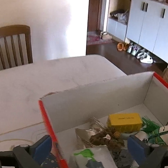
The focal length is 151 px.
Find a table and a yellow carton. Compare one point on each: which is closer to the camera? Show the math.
Table: at (7, 101), depth ≈ 39.2 cm
Yellow carton: at (125, 121), depth ≈ 30.6 cm
Compare the depths: 30.6 < 39.2
Closer: yellow carton
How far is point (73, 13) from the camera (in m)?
1.107
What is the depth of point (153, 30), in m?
1.909
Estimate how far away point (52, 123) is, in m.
0.303
